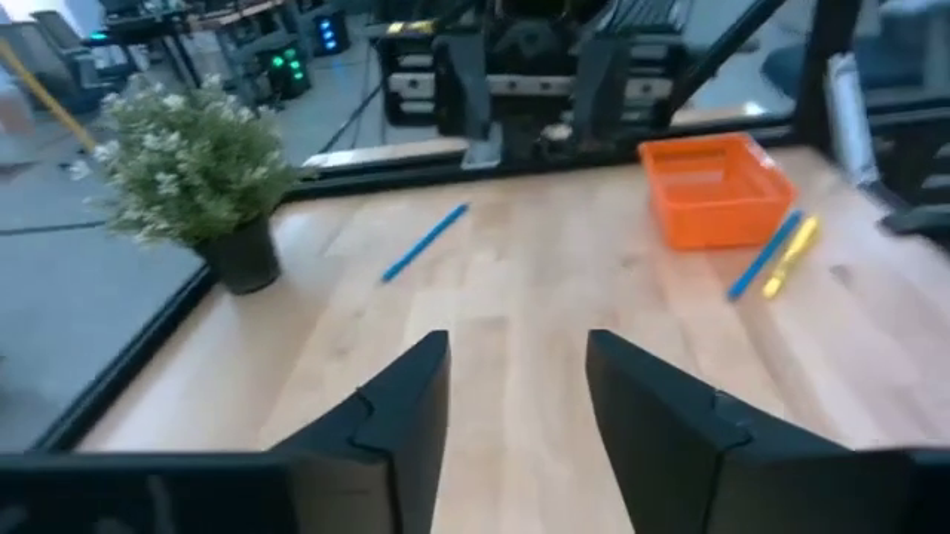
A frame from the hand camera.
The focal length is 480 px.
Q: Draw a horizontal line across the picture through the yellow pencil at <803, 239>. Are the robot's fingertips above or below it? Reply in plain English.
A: In the picture, the robot's fingertips are below the yellow pencil at <803, 239>.
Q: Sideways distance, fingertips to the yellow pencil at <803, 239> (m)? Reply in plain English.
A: To line the gripper up with the yellow pencil at <803, 239>, it needs to move 0.290 m right.
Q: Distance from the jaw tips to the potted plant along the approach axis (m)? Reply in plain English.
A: Along the gripper's pointing direction, the potted plant lies ahead of the fingertips by 0.319 m.
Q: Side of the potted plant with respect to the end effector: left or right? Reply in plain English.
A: To reach the potted plant, the hand has to go left.
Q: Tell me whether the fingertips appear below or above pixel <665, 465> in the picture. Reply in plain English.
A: In the picture, the fingertips are above pixel <665, 465>.
